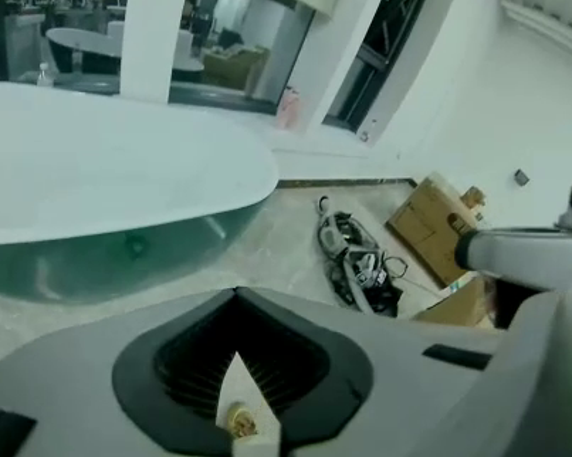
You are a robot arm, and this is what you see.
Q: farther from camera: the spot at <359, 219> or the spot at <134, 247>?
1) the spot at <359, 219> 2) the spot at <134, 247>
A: 1
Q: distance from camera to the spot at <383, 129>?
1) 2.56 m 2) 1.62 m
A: 2
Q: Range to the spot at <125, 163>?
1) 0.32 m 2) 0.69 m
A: 2
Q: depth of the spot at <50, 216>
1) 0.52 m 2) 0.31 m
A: 1
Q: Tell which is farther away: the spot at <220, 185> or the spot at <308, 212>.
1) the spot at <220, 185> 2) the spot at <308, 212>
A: 2
